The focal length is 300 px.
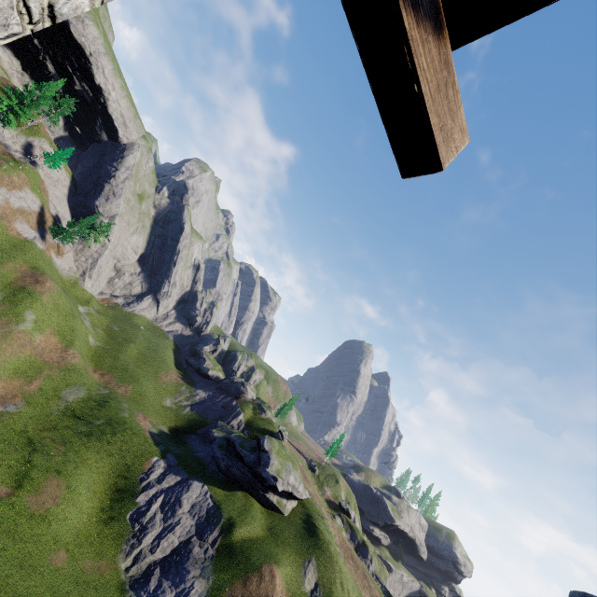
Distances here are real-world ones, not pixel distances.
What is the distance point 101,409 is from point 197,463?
15.3 m

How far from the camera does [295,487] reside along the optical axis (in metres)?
44.6

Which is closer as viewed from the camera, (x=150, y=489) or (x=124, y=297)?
(x=150, y=489)

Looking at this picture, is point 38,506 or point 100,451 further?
point 100,451

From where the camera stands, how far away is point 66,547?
26.0 meters

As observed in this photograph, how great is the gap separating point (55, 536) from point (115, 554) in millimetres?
6268

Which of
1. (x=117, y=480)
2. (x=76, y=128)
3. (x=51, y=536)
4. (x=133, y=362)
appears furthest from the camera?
(x=76, y=128)

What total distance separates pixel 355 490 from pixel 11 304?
267 feet

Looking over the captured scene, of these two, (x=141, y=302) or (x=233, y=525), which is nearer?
(x=233, y=525)

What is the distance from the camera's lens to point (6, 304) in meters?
39.7

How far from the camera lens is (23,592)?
20.2 m

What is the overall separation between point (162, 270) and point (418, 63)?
86.1m

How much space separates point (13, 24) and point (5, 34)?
0.16 metres

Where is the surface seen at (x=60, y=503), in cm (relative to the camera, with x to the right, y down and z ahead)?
(-2248, 1931, 2816)

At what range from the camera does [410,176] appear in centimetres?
185

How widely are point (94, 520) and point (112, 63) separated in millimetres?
83128

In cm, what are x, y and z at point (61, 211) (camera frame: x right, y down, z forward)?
(-4884, -1794, 6141)

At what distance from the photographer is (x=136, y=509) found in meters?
33.7

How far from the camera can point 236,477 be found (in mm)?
43281

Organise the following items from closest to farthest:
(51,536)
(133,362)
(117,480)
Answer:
(51,536) → (117,480) → (133,362)

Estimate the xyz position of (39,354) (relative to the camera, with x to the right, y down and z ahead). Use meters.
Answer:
(-35.55, 7.62, 41.00)

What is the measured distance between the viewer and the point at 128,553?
29.8 m

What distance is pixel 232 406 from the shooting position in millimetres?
61531
